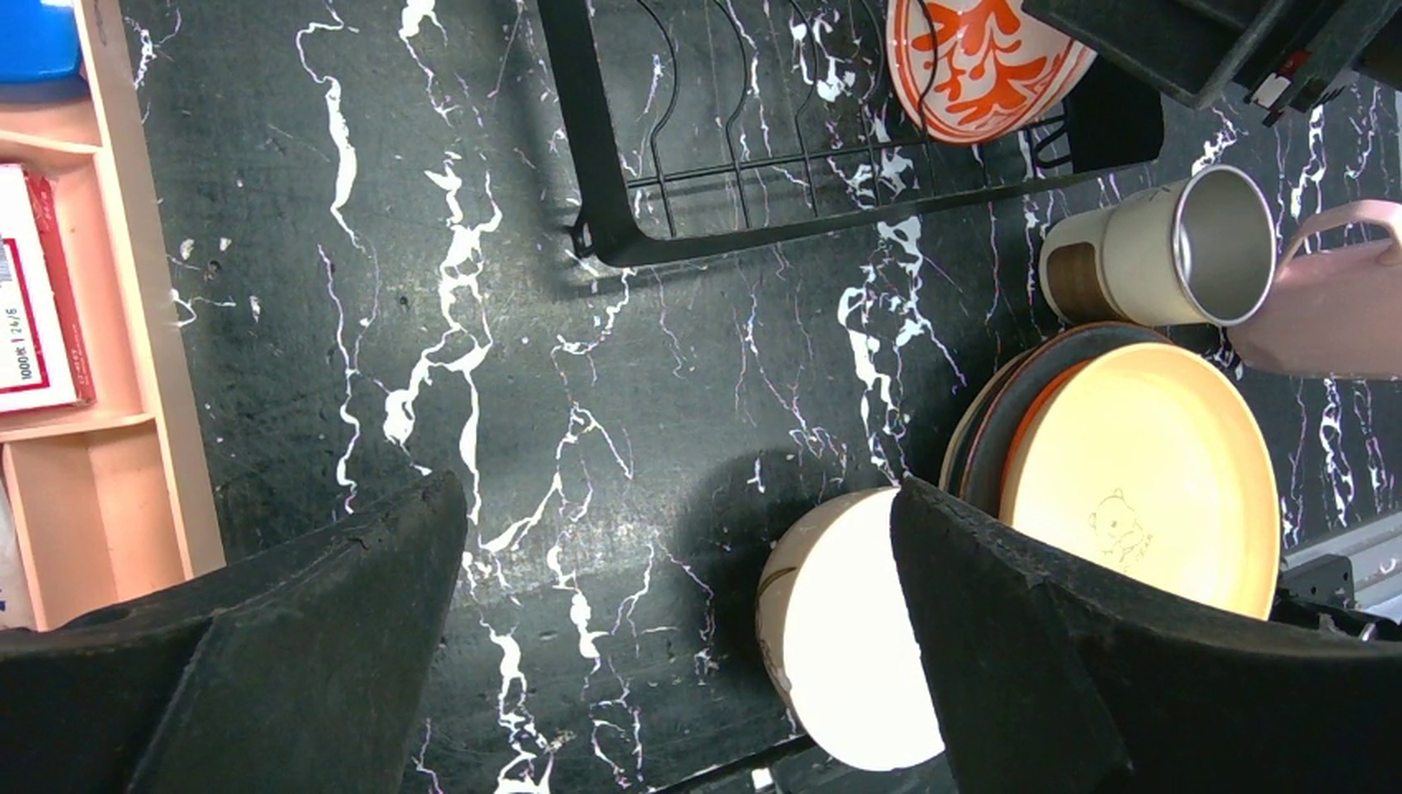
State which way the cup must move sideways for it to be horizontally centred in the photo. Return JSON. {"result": "left"}
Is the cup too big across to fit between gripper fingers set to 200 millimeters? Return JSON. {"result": false}
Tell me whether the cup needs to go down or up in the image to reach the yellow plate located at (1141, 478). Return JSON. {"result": "down"}
